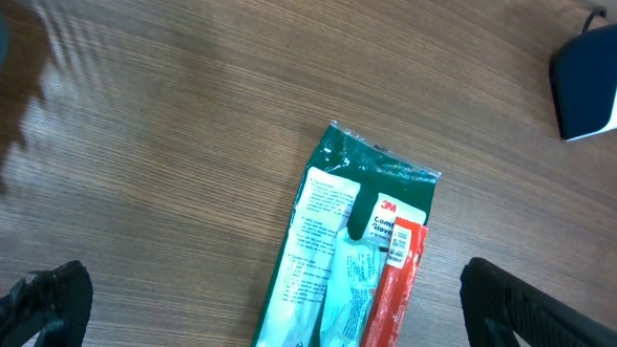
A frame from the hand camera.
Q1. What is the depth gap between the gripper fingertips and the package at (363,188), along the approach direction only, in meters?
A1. 0.201

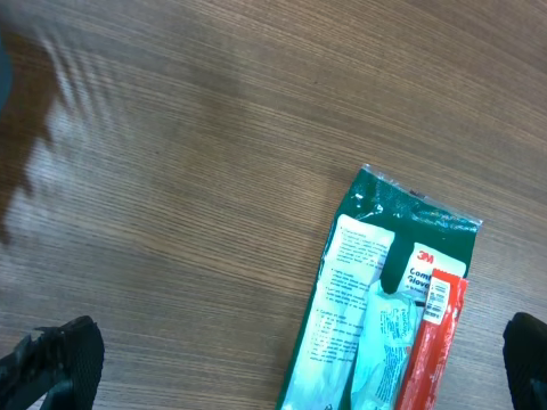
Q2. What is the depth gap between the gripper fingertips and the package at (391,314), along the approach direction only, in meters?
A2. 0.151

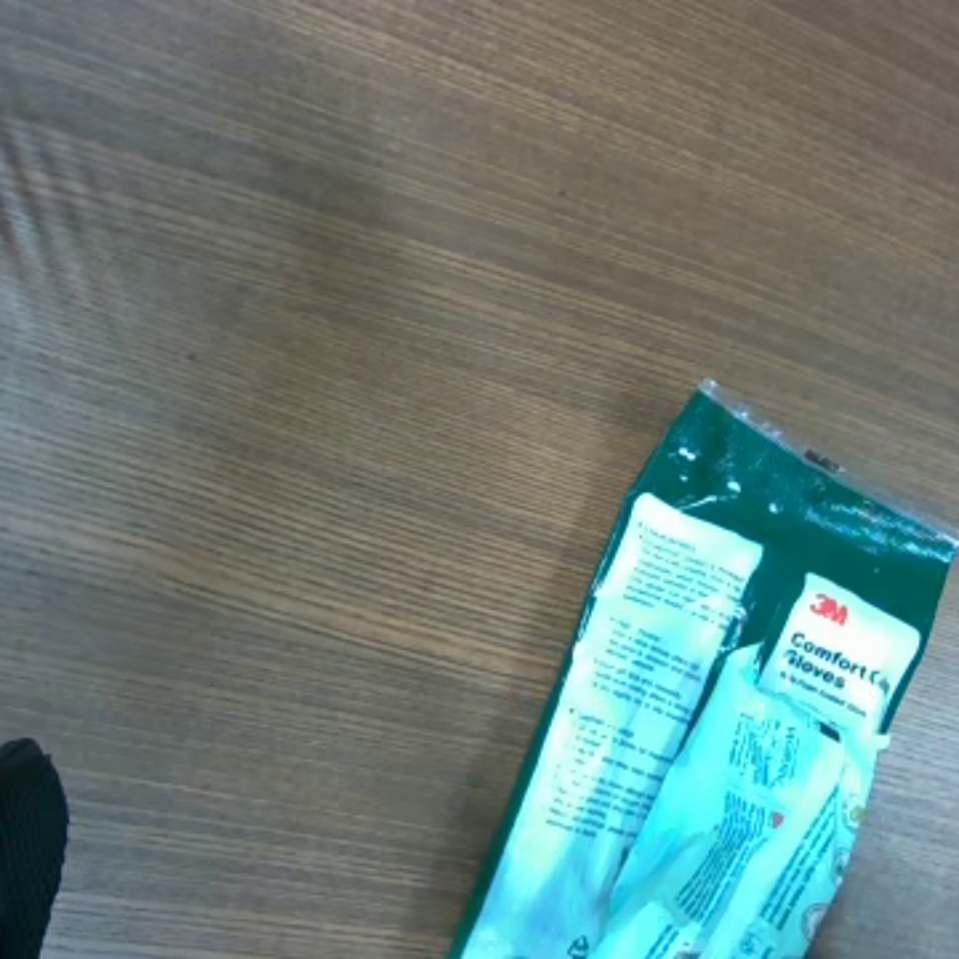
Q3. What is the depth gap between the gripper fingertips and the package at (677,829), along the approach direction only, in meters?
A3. 0.137

